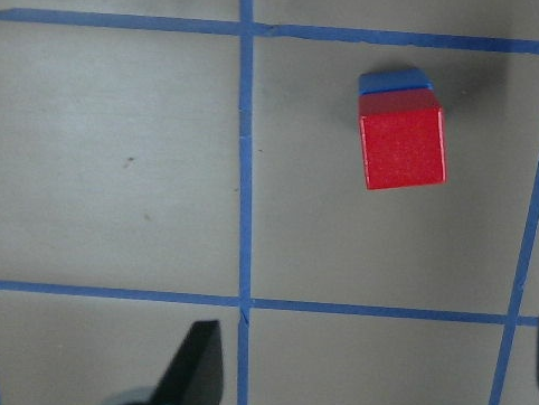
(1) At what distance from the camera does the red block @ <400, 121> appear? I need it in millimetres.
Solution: roughly 302mm
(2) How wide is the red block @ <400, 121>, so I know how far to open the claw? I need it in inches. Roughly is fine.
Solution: roughly 2in
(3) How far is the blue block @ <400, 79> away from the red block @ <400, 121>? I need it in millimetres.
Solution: roughly 71mm
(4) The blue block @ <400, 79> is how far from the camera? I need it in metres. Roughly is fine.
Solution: roughly 0.36m
